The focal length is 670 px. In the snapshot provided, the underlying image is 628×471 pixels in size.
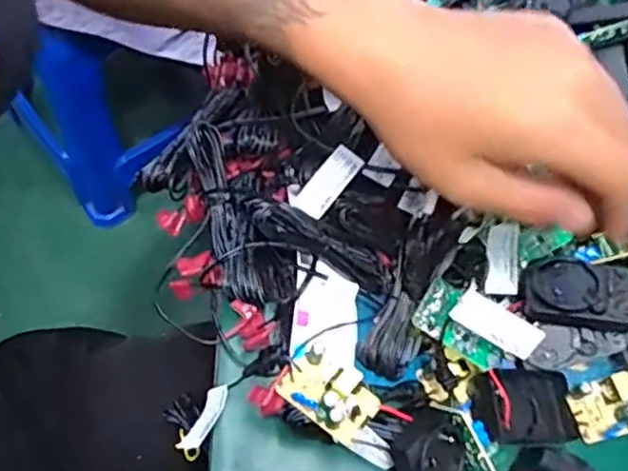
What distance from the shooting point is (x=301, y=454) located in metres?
0.40

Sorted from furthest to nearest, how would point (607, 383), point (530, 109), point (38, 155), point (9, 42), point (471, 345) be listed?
point (38, 155) → point (607, 383) → point (471, 345) → point (9, 42) → point (530, 109)

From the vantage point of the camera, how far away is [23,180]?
1.23m

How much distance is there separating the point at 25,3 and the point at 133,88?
709 mm

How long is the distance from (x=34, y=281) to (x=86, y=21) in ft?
1.99

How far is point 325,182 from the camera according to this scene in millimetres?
400

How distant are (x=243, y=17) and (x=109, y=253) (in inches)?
41.33

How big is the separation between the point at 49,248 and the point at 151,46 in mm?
577

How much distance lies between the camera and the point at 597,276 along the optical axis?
406mm

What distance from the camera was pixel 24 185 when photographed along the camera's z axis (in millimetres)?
1234

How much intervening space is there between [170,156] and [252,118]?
0.06 metres

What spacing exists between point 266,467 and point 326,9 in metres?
0.26

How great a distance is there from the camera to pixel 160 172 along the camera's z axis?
44.9 cm

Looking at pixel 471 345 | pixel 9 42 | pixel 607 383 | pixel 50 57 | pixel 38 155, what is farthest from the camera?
pixel 38 155

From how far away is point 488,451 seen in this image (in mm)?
369

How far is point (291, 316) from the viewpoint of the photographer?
38.3 cm

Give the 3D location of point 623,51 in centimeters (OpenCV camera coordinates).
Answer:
(19.7, -11.6, 45.6)

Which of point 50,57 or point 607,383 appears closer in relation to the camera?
point 607,383

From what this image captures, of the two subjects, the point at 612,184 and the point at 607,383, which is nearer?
the point at 612,184

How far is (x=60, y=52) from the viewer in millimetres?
941

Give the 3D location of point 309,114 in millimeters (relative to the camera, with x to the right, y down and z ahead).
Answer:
(-4, -78, 441)

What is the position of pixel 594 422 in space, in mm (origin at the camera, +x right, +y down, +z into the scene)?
(169, 114, 414)

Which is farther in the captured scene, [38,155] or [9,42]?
[38,155]
